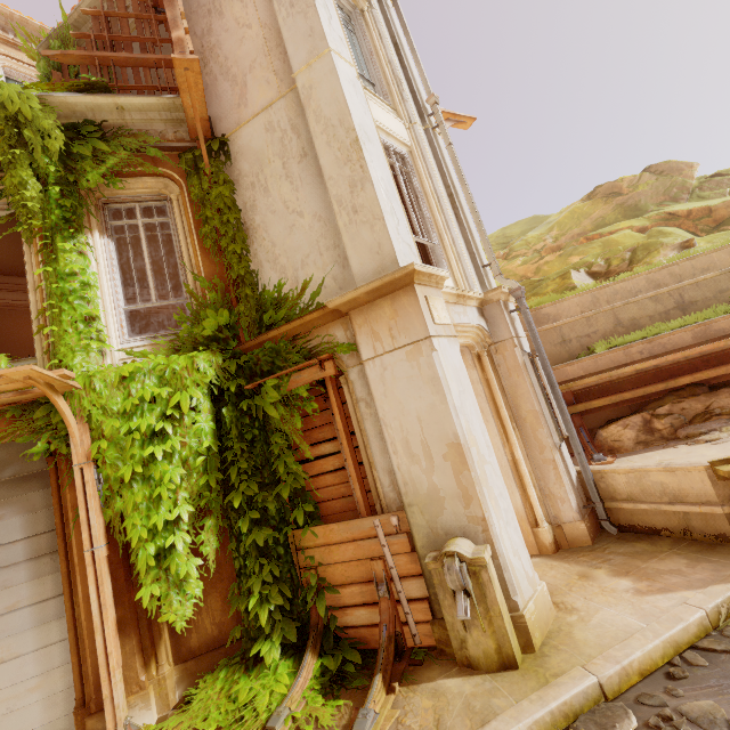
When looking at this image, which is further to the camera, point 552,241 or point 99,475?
point 552,241

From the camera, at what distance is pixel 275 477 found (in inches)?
214

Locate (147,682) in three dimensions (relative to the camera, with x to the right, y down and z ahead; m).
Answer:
(-2.79, 4.08, 4.68)

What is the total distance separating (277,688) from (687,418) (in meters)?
7.95

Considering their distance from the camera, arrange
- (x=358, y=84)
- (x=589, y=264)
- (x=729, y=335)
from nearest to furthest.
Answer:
(x=358, y=84)
(x=729, y=335)
(x=589, y=264)

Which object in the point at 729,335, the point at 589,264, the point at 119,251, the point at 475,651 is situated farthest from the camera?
the point at 589,264

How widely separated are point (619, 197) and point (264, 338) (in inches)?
867

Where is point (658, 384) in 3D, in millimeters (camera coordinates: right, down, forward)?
(5762, 392, 7160)

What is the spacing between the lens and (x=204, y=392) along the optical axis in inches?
216

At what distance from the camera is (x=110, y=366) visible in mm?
5180

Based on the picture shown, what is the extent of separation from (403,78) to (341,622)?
1007 centimetres

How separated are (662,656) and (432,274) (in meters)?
4.66

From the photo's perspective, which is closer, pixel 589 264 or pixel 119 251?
pixel 119 251

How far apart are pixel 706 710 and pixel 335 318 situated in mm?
5205

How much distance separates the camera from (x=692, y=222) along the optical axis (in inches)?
603

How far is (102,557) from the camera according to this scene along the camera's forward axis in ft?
15.3

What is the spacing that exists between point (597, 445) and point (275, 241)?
7.30m

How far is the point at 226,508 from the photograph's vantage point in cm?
538

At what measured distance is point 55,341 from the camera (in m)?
5.21

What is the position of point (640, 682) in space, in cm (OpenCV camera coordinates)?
(257, 296, 340)

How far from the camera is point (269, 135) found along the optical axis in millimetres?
6168

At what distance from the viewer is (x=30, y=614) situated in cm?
468

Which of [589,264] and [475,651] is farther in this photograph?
[589,264]
